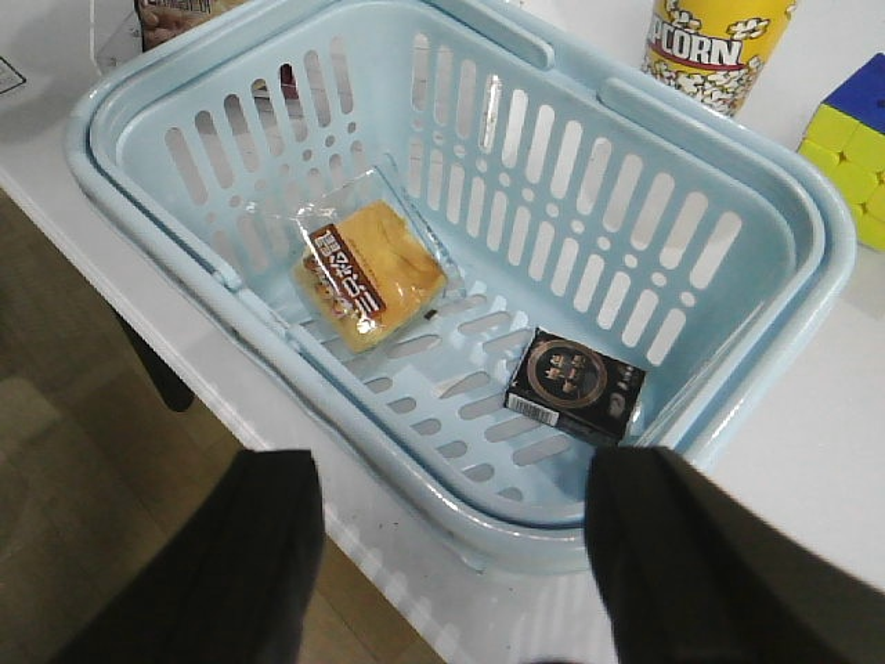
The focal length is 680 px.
If columns are counted from the image's left edge, is the cube at column 844, row 144's column number minus the bread at column 369, row 300's negative or positive?

positive

To touch the yellow popcorn cup at column 708, row 47 and then the cube at column 844, row 144, should the gripper travel to the left or right?

right

If y increases upward from the bottom of the image, is the y of the bread at column 369, row 300 minus the y of the cube at column 844, row 144 positive or negative?

negative

